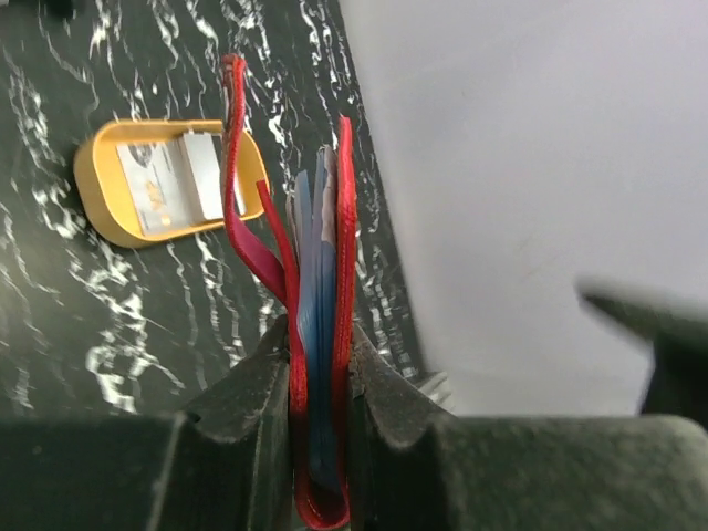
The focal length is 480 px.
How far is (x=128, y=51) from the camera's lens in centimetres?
44.6

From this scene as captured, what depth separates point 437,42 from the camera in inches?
29.81

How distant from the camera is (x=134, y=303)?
40.8 cm

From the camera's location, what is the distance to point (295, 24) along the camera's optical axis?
68.0cm

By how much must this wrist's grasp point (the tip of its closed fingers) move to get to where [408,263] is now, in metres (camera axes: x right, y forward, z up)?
(0.103, 0.675, 0.022)

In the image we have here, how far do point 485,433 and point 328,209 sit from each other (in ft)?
0.293

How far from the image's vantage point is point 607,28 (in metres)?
0.636

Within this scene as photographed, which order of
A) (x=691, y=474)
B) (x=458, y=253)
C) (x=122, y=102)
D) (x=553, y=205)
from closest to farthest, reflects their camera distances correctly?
(x=691, y=474)
(x=122, y=102)
(x=553, y=205)
(x=458, y=253)

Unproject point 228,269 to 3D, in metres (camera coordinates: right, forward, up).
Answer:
(-0.134, 0.502, -0.004)

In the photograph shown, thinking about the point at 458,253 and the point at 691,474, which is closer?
the point at 691,474

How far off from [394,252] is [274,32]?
14.78 inches

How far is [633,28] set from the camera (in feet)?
2.039

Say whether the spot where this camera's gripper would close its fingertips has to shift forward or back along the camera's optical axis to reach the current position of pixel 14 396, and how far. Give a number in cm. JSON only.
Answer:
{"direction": "forward", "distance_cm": 17.2}

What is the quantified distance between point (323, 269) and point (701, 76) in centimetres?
67.9

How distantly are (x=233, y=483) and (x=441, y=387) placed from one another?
2.734 ft

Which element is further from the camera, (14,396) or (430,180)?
(430,180)

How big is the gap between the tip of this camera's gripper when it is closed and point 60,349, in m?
0.298

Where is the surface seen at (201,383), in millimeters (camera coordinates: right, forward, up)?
(-147, 452, -114)

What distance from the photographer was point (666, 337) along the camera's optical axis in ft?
0.557

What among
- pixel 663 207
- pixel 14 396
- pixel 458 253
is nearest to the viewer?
pixel 14 396

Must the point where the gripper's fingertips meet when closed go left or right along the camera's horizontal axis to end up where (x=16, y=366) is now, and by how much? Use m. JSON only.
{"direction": "left", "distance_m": 0.231}

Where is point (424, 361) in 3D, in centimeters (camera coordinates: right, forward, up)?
(11.8, 81.8, -16.3)

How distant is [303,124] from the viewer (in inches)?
25.82

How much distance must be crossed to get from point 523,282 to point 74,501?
0.767 meters

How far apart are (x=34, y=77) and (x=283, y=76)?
32.9 cm

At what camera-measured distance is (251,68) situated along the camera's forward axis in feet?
1.923
